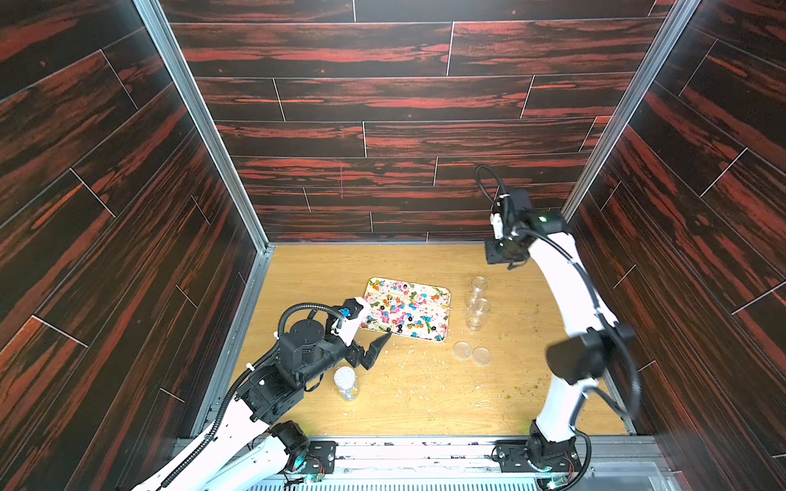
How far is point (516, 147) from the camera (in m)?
0.923
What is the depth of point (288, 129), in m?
0.880
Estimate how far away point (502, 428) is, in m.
0.799
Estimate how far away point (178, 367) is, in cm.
77.9
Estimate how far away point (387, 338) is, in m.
0.627
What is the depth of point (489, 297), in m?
1.050
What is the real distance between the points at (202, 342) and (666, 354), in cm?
123.1
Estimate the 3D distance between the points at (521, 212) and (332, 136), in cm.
59.4
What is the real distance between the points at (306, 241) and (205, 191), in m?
0.427
